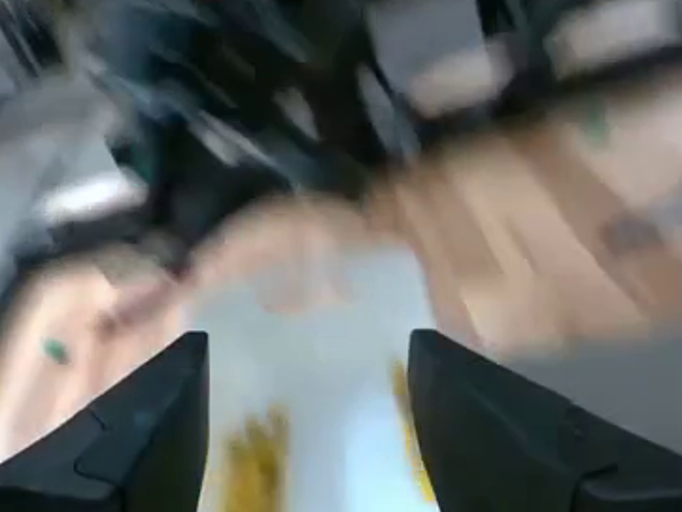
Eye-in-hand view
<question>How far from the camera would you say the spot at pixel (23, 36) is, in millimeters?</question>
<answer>5154mm.</answer>
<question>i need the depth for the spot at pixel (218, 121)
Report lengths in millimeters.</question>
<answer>297mm.</answer>
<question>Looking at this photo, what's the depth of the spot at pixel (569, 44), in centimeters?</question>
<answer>66.6cm.</answer>
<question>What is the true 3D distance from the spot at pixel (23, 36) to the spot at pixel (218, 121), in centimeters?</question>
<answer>591.5cm.</answer>
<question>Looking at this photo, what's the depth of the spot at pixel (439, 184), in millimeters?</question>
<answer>549mm.</answer>
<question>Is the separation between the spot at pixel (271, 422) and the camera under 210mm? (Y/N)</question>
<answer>N.</answer>
